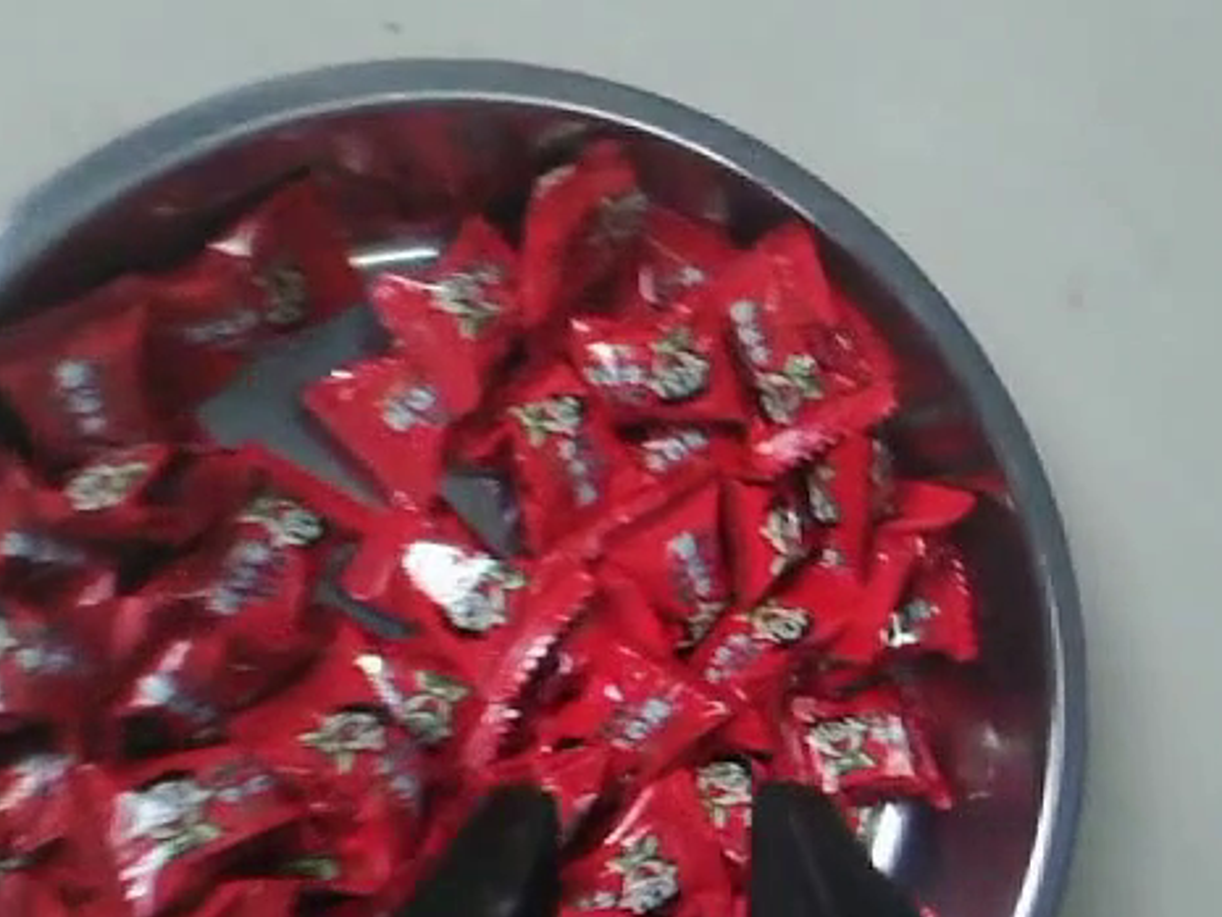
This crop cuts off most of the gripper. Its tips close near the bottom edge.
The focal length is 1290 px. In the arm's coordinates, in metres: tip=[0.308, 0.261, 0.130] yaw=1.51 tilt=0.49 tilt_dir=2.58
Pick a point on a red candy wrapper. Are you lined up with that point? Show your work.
Red candy wrapper: at (274, 277)
Going straight down, the gripper lands at: (475, 742)
Gap right in the picture: about -0.040 m
Gap up in the picture: about 0.087 m
Picture right, in the arm's axes = (cos(yaw), sin(yaw)) = (cos(1.51), sin(1.51)) = (0.061, 0.998)
Picture up, in the arm's axes = (-sin(yaw), cos(yaw)) = (-0.998, 0.061)
Move = gap right * picture right + gap up * picture up = -0.040 * (0.061, 0.998) + 0.087 * (-0.998, 0.061) = (-0.089, -0.035) m
New position = tip + move = (0.308, 0.261) + (-0.089, -0.035) = (0.219, 0.226) m
Distance to move = sqrt((-0.089)^2 + (-0.035)^2) = 0.096 m
Lined up (within 0.02 m)? 0.096 >= 0.02, so no
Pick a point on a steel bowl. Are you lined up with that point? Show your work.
Steel bowl: at (442, 137)
Going straight down, the gripper lands at: (475, 742)
Gap right in the picture: about -0.011 m
Gap up in the picture: about 0.114 m
Picture right, in the arm's axes = (cos(yaw), sin(yaw)) = (cos(1.51), sin(1.51)) = (0.061, 0.998)
Picture up, in the arm's axes = (-sin(yaw), cos(yaw)) = (-0.998, 0.061)
Move = gap right * picture right + gap up * picture up = -0.011 * (0.061, 0.998) + 0.114 * (-0.998, 0.061) = (-0.114, -0.004) m
New position = tip + move = (0.308, 0.261) + (-0.114, -0.004) = (0.194, 0.257) m
Distance to move = sqrt((-0.114)^2 + (-0.004)^2) = 0.114 m
Lined up (within 0.02 m)? 0.114 >= 0.02, so no
